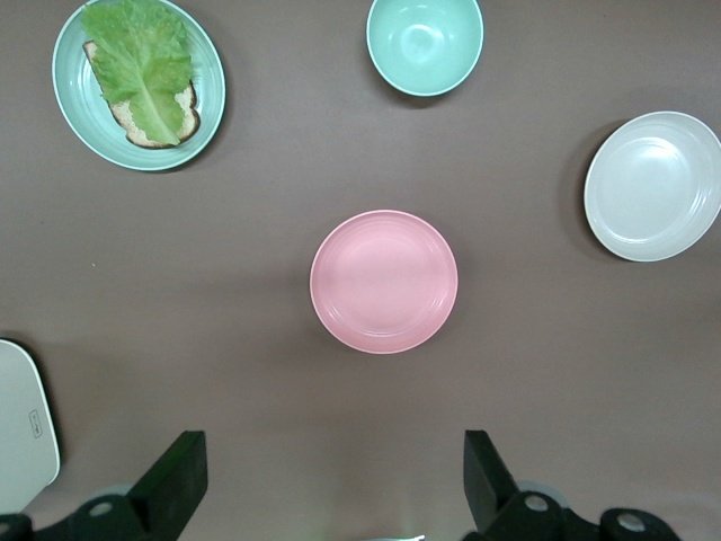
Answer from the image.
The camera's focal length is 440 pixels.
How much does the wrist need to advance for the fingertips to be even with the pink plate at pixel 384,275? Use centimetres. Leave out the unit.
44.3
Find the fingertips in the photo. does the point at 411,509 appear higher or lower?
lower
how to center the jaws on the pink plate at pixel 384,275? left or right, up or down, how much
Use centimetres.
3.8 right / 2.3 up
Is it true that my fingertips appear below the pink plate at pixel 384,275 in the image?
yes
